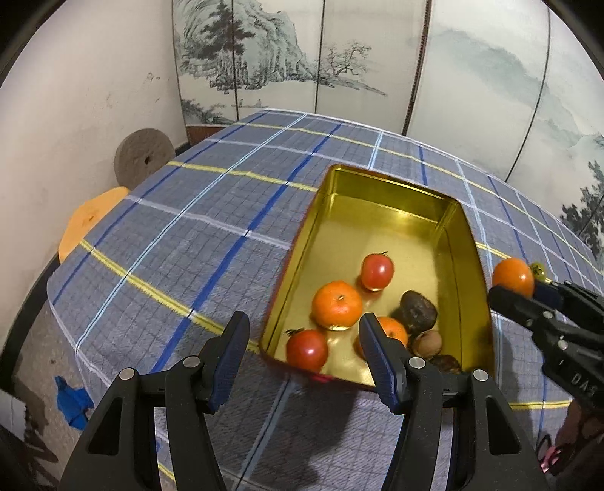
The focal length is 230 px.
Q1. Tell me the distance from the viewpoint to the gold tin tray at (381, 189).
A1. Close to 0.276 m.

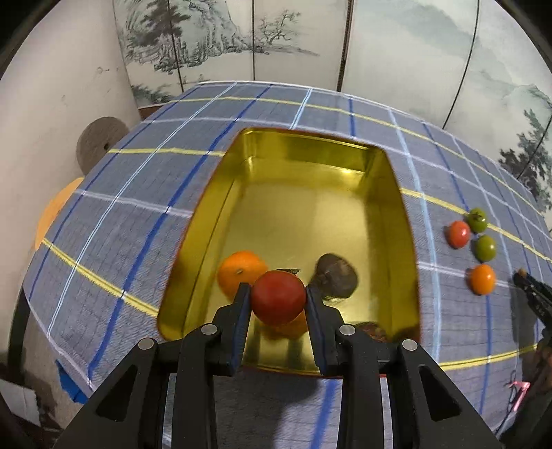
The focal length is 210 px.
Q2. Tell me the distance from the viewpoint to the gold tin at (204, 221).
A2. Close to 0.177 m.

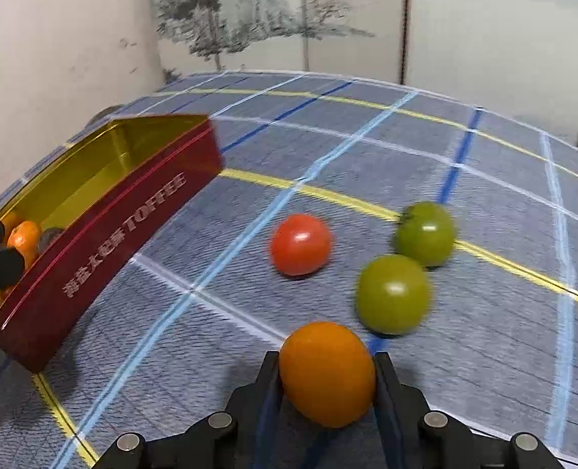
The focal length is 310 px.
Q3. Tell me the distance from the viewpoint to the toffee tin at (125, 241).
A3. Close to 0.195 m.

